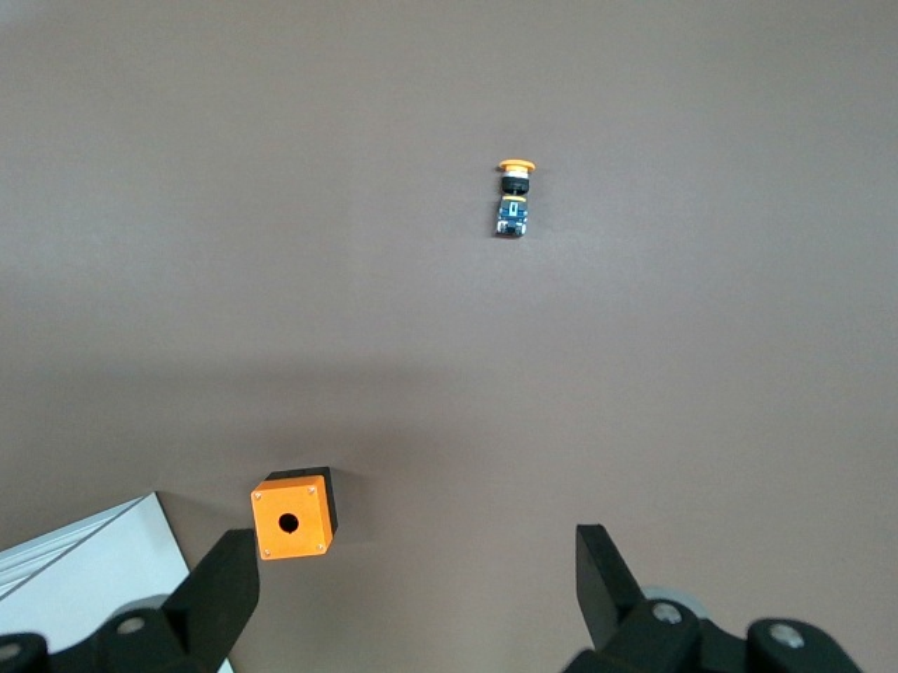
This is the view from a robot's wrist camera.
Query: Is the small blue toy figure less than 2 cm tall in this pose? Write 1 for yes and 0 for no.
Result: 0
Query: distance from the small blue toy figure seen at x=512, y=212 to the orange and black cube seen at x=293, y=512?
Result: Best guess: 39.7 cm.
